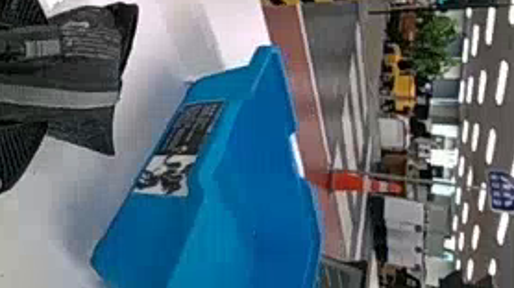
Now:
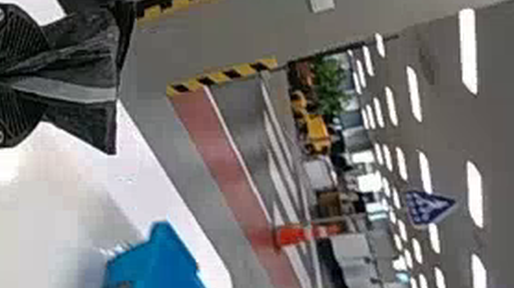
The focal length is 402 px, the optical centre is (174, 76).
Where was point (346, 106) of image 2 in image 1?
[445, 72]
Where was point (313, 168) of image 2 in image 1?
[387, 126]
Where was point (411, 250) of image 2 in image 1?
[468, 234]
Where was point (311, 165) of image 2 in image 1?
[386, 122]
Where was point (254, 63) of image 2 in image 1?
out of view
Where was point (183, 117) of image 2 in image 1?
[269, 33]
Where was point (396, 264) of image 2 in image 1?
[446, 242]
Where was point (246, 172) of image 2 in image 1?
[319, 110]
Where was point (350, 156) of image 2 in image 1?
[431, 125]
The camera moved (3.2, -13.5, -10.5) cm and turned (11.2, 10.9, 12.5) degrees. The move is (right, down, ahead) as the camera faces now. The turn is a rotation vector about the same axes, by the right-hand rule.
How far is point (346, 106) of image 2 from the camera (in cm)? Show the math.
Match in image 1: (445, 72)
Lens distortion: small
Without the rotation = (445, 72) rotated by (-11.2, -10.9, -12.5) degrees = (348, 102)
Parallax in y = 102 - 106 = -4 px, too small to triangulate
Estimated depth: about 937.1 cm
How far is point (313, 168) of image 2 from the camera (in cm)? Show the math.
Match in image 1: (387, 126)
Lens distortion: small
Without the rotation = (387, 126) rotated by (-11.2, -10.9, -12.5) degrees = (316, 163)
Parallax in y = 163 - 168 = -5 px, too small to triangulate
Estimated depth: about 848.8 cm
